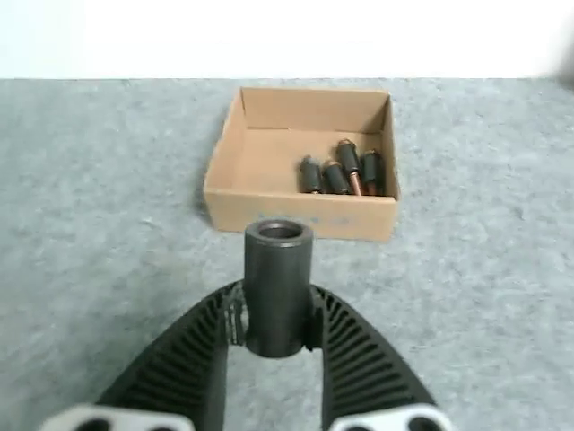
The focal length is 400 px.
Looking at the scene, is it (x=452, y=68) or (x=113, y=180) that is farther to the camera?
(x=452, y=68)

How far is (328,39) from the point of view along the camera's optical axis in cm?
48.2

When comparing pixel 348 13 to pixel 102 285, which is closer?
pixel 102 285

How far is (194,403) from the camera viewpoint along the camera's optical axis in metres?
0.08

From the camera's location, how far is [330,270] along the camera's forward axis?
326 mm

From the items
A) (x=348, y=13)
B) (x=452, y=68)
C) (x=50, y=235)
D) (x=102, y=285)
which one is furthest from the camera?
(x=452, y=68)

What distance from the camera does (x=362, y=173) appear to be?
0.38 metres

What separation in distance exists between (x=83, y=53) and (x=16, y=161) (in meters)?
0.17

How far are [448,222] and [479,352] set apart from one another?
117mm

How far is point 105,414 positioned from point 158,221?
312 millimetres

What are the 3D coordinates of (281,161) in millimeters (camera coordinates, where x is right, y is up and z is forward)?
(-16, 56, 412)

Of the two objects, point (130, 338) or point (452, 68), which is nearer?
point (130, 338)

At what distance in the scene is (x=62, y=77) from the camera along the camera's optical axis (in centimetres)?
53.4

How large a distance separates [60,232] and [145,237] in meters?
0.08

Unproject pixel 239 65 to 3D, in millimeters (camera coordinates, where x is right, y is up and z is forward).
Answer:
(-72, 190, 510)

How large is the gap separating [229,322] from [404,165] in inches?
13.08

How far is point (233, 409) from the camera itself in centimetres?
25.8

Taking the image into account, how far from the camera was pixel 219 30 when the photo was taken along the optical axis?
480 mm

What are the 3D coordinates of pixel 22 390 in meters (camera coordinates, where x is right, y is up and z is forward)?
(-0.184, -0.117, 0.270)

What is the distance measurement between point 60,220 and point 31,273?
2.22 inches

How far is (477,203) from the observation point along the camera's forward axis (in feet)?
1.21

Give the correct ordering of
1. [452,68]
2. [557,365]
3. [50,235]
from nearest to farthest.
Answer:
1. [557,365]
2. [50,235]
3. [452,68]

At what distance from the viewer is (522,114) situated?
45.3 centimetres
